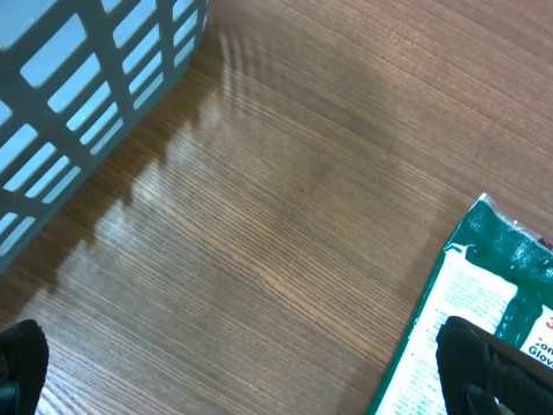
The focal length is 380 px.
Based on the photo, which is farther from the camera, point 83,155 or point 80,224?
point 80,224

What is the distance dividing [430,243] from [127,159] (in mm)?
226

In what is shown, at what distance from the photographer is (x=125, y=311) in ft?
0.777

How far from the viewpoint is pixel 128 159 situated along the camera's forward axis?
25.6 centimetres

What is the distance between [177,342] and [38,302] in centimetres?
9.4

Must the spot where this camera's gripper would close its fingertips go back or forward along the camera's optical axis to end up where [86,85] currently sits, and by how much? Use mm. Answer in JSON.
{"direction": "forward", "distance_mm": 53}

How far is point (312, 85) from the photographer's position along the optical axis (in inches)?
11.42

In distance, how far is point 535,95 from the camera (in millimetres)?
320

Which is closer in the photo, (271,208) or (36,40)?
(36,40)

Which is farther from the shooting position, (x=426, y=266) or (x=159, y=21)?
(x=426, y=266)

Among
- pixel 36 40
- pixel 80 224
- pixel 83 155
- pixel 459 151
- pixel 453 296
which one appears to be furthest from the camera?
pixel 459 151

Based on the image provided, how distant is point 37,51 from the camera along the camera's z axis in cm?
10.9

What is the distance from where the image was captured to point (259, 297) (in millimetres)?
253

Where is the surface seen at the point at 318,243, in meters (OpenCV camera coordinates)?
(0.029, 0.026, 0.267)

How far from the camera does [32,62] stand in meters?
0.111

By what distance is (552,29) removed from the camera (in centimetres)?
33.6

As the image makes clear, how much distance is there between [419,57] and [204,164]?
0.195m

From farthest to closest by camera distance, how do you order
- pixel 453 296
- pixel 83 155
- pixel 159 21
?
pixel 453 296, pixel 83 155, pixel 159 21

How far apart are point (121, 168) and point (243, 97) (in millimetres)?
103

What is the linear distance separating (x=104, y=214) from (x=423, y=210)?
228mm

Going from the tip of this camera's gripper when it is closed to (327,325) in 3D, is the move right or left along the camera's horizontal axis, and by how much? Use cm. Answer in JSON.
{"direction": "right", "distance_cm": 4.3}

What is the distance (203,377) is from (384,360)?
12.2cm

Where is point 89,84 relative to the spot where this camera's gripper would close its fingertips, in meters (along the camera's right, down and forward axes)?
(-0.069, -0.085, 0.055)

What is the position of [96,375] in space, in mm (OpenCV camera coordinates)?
(-115, 107, 227)

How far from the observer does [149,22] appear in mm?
161

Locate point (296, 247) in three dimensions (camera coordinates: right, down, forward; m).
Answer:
(0.013, 0.028, 0.264)

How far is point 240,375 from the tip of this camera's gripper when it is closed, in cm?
16.6
